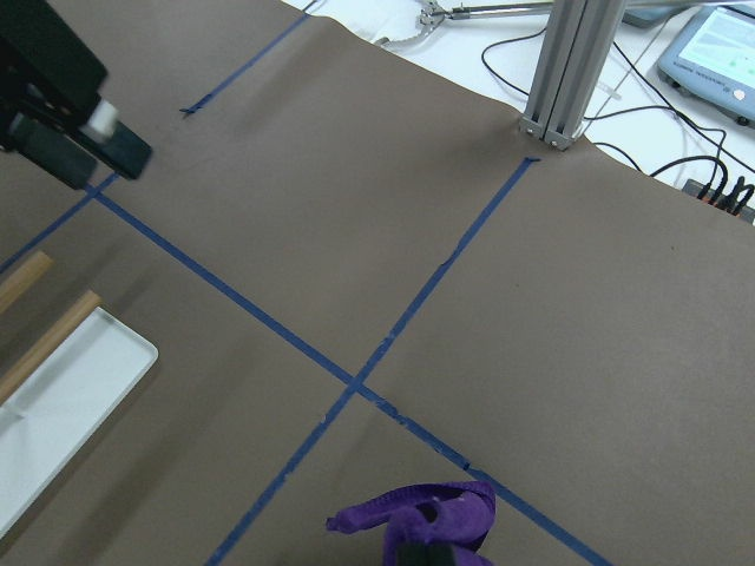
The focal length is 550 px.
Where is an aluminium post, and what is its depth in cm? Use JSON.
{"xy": [566, 71], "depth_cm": 57.0}
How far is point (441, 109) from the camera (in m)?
0.703
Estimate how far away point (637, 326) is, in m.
0.547
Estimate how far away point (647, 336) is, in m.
0.542
